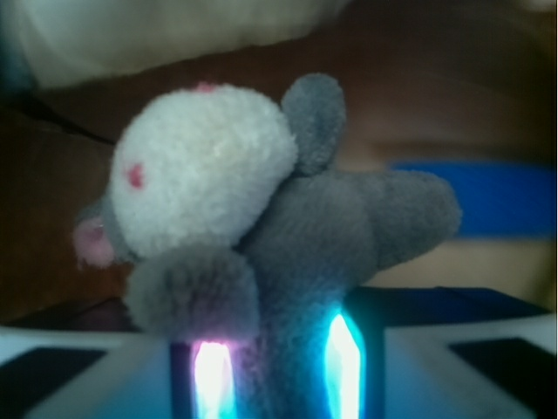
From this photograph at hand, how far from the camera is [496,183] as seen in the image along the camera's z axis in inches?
4.20

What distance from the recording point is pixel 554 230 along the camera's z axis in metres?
0.104

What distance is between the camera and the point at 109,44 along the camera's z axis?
124 millimetres

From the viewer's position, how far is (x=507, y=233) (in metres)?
0.107

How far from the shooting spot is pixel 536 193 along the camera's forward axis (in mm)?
104

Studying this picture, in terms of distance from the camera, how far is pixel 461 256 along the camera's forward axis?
119mm

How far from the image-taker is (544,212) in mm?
103

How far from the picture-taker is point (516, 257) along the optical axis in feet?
0.376

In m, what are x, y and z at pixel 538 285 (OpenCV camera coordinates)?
(0.119, 0.032, 0.113)

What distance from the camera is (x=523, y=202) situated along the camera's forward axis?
0.105 m
